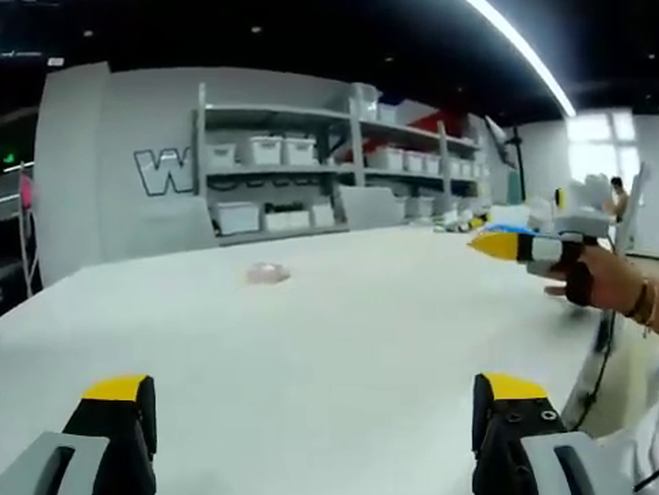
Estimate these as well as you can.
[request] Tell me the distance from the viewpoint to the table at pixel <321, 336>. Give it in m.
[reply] 0.28
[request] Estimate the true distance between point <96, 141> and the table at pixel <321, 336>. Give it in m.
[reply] 2.79
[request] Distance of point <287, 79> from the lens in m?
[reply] 3.10
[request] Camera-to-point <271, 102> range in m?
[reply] 3.01
